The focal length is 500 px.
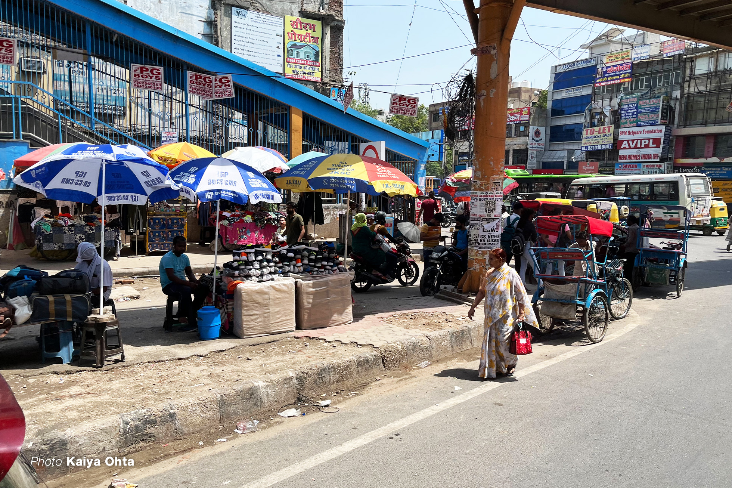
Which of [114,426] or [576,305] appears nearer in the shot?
[114,426]

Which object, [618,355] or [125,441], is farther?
[618,355]

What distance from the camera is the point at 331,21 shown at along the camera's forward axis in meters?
33.4

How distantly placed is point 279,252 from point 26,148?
9.71 meters

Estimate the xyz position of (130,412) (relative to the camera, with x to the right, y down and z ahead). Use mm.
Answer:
(-2052, 1464, 4340)

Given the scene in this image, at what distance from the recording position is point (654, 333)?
25.3 ft

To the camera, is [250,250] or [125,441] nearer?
[125,441]

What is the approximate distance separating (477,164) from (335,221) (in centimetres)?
964

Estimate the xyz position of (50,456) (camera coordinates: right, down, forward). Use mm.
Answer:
(-2423, 1632, 3826)

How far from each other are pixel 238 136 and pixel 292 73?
17886 mm

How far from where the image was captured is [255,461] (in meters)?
3.97

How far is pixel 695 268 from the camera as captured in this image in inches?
555

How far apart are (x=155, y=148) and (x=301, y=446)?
13231mm

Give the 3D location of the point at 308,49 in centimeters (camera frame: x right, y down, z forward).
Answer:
(-379, -1284, 3294)

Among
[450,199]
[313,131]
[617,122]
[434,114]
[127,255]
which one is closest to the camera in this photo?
[127,255]

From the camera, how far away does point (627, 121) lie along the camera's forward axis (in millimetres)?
40500

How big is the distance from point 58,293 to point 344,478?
3935 millimetres

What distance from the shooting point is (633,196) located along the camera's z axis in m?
25.0

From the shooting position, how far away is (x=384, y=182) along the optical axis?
7.72 metres

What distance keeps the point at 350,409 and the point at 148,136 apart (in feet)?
44.7

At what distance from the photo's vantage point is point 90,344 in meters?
5.64

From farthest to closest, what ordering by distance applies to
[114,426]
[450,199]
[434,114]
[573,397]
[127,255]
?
[434,114]
[450,199]
[127,255]
[573,397]
[114,426]

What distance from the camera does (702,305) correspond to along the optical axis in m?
9.60
